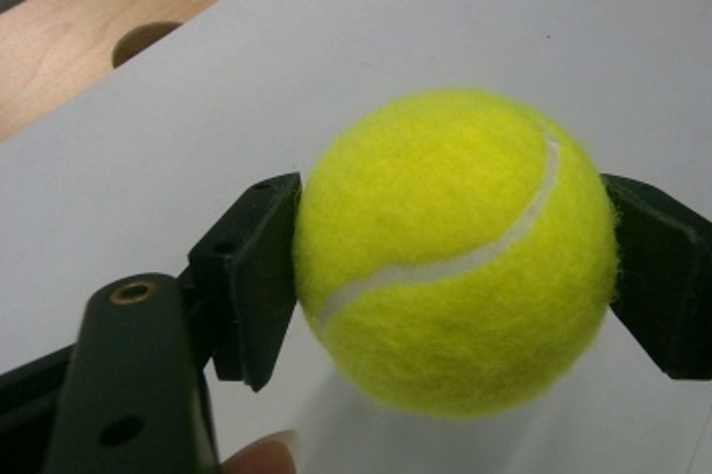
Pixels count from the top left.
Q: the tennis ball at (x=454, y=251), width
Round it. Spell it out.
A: Seven centimetres
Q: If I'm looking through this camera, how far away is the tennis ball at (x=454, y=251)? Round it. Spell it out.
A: Eight centimetres
